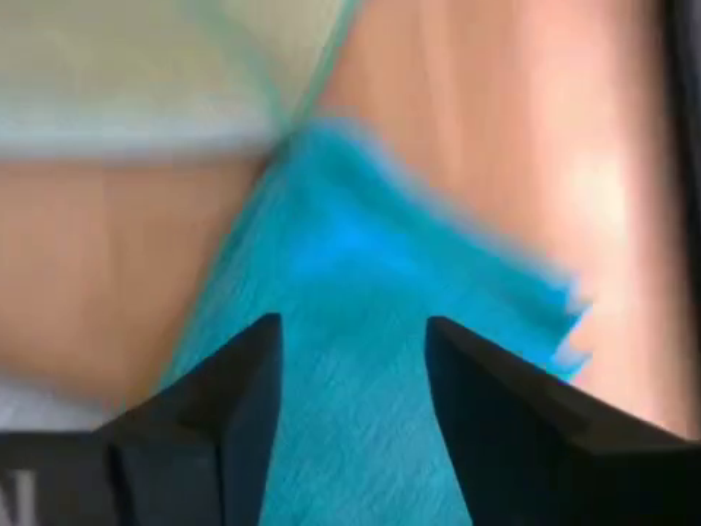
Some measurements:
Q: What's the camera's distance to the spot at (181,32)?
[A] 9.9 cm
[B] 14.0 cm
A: [B]
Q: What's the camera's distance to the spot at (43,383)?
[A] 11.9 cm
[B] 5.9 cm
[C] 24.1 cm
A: [A]
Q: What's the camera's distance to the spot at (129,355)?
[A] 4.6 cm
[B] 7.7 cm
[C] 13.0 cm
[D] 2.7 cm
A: [C]
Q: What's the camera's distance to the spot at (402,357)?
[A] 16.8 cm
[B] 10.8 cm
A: [A]
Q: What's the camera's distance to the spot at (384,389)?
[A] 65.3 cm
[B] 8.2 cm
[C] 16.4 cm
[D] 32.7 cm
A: [C]
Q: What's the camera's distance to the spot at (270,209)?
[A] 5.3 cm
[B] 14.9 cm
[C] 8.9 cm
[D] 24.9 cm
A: [B]
